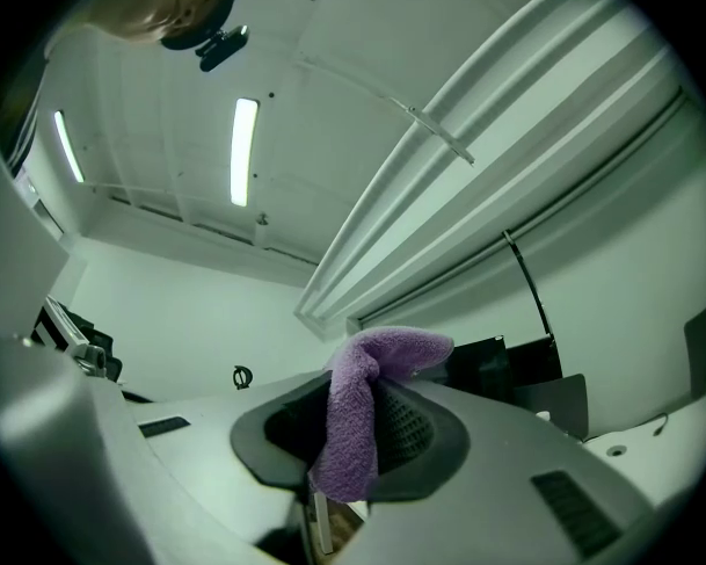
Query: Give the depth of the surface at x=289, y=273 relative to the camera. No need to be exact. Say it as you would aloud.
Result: ten feet
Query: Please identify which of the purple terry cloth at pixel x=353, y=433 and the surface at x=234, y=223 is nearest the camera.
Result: the purple terry cloth at pixel x=353, y=433
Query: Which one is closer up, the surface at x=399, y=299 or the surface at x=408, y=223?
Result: the surface at x=408, y=223
